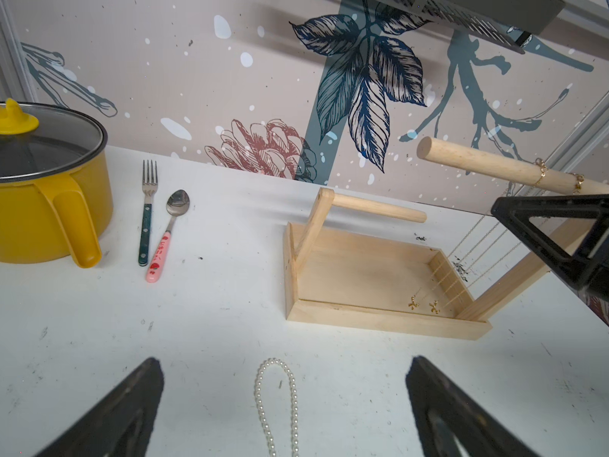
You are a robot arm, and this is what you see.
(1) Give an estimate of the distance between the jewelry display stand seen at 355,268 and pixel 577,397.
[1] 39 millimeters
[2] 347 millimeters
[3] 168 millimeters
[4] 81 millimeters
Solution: [2]
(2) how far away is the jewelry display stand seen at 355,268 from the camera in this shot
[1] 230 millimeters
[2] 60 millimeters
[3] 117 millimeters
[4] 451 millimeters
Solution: [4]
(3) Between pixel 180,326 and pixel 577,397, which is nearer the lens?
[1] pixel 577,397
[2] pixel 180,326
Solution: [2]
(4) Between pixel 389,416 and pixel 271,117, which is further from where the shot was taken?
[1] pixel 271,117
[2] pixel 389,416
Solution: [1]
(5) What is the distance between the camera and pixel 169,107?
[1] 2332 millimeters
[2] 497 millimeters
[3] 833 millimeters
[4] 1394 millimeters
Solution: [2]
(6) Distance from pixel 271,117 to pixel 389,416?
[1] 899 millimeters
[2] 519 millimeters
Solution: [2]
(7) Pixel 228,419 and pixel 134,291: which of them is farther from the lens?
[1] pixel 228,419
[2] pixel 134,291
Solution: [2]
